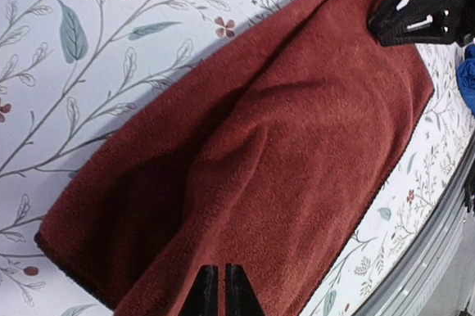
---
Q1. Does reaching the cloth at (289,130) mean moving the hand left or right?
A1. Right

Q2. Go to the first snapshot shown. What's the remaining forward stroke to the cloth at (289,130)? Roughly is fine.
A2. 3 inches

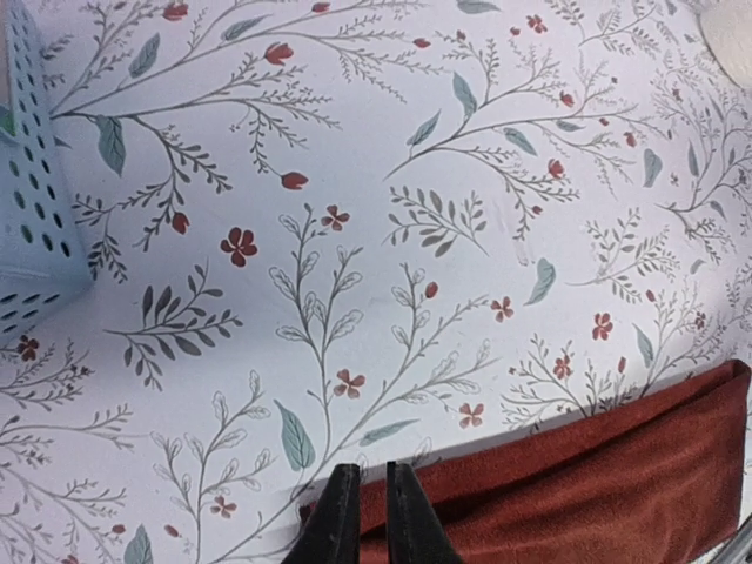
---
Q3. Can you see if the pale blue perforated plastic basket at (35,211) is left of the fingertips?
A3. Yes

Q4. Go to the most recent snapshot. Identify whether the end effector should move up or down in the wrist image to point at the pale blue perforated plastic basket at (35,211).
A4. Up

